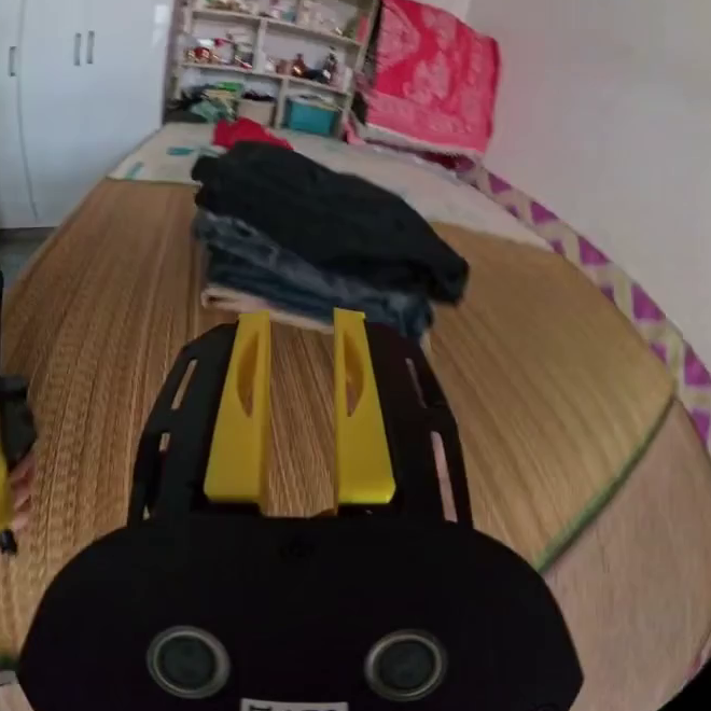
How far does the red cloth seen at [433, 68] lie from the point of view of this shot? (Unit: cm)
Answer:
198.2 centimetres
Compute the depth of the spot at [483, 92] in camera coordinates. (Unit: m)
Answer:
2.177 metres
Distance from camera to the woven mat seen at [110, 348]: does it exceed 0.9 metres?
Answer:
no
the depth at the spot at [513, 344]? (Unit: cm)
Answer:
91.0 centimetres
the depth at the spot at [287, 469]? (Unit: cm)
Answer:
43.4 centimetres
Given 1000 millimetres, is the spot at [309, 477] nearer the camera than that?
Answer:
yes
